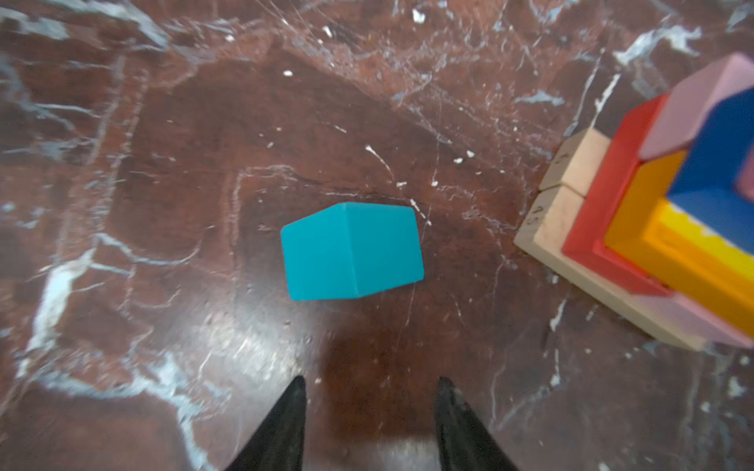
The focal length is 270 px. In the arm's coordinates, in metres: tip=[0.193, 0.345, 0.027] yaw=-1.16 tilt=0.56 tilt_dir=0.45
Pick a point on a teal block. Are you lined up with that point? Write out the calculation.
Teal block: pixel (352, 252)
Spot straight below the gripper: (366, 368)
Error right in the image ≈ -0.004 m
Error up in the image ≈ 0.045 m
Image right, in the arm's axes = (cos(yaw), sin(yaw)) = (cos(-1.16), sin(-1.16)) = (0.399, -0.917)
Image up, in the arm's axes = (-sin(yaw), cos(yaw)) = (0.917, 0.399)
Move = error right × image right + error up × image up = -0.004 × (0.399, -0.917) + 0.045 × (0.917, 0.399) = (0.040, 0.022) m
Goal = tip + move = (0.193, 0.345) + (0.040, 0.022) = (0.233, 0.367) m
Distance to move = √(0.040² + 0.022²) = 0.046 m
Lined up (within 0.02 m)? 0.046 ≥ 0.02, so no
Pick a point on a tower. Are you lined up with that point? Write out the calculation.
Tower: pixel (637, 220)
Spot straight below the gripper: (366, 368)
Error right in the image ≈ 0.080 m
Error up in the image ≈ 0.053 m
Image right, in the arm's axes = (cos(yaw), sin(yaw)) = (cos(-1.16), sin(-1.16)) = (0.399, -0.917)
Image up, in the arm's axes = (-sin(yaw), cos(yaw)) = (0.917, 0.399)
Move = error right × image right + error up × image up = 0.080 × (0.399, -0.917) + 0.053 × (0.917, 0.399) = (0.081, -0.052) m
Goal = tip + move = (0.193, 0.345) + (0.081, -0.052) = (0.274, 0.293) m
Distance to move = √(0.081² + (-0.052)²) = 0.096 m
Lined up (within 0.02 m)? 0.096 ≥ 0.02, so no
